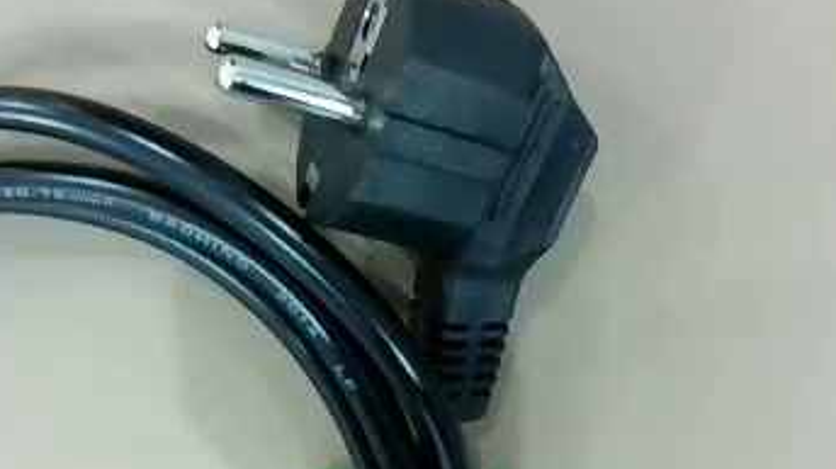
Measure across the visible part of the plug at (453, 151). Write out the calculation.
True size ~ 3.6 cm
Edges: (336, 229), (565, 78)
Size in the image = sqrt((565 - 336)**2 + (229 - 78)**2) = 274 px
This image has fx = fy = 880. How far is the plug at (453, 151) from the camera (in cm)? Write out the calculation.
Distance from the camera = focal length * true size / size in the image = 880 * 3.6 / 274 = 11.6 cm
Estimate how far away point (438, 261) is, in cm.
12.3
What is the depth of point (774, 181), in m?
0.136
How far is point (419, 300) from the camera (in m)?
0.133
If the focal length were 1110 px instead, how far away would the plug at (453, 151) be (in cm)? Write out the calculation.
Distance from the camera = focal length * true size / size in the image = 1110 * 3.6 / 274 = 14.6 cm
